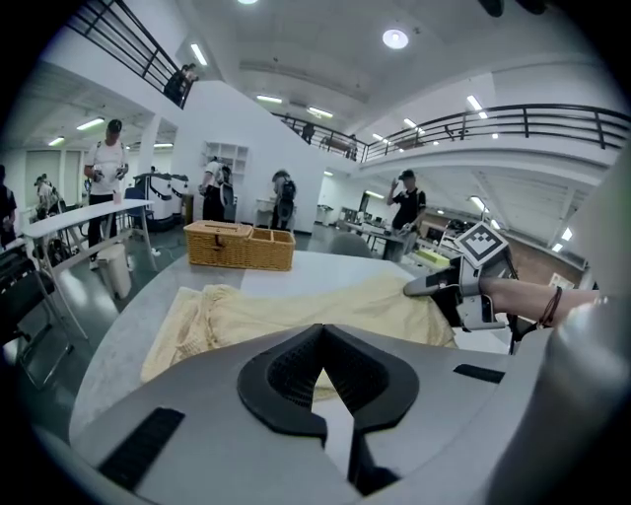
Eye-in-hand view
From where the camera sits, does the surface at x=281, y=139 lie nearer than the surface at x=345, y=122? Yes
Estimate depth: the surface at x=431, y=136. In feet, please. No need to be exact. 9
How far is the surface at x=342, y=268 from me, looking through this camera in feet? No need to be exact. 2
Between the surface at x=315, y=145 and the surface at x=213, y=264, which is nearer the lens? surface at x=213, y=264
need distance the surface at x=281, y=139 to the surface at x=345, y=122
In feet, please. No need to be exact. 20
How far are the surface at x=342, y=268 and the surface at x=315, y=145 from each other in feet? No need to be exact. 20
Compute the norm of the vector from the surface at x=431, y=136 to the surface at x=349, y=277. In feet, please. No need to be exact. 15
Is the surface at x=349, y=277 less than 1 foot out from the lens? No
